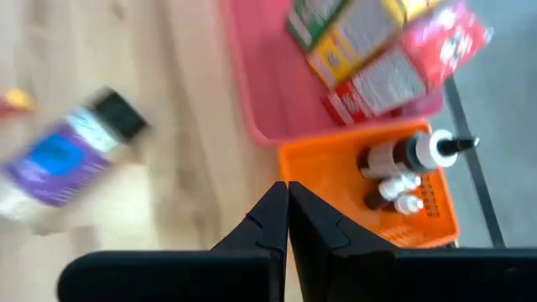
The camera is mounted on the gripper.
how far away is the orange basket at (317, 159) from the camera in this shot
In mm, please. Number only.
285
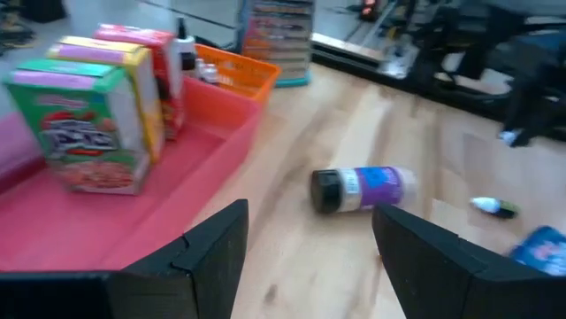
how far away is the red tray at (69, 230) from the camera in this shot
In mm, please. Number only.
258
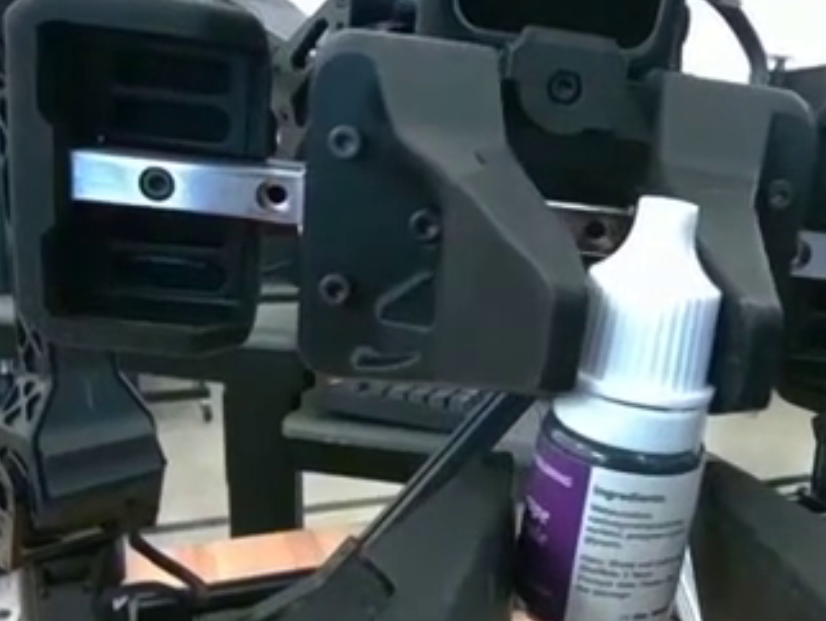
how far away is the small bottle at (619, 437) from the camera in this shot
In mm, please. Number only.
83
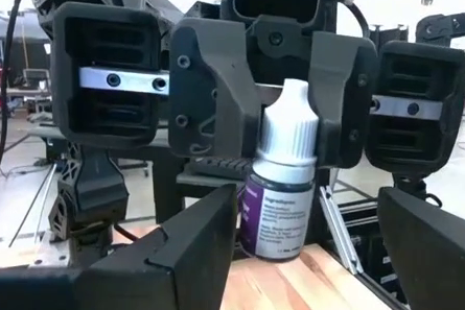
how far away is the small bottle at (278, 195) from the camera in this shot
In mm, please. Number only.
83
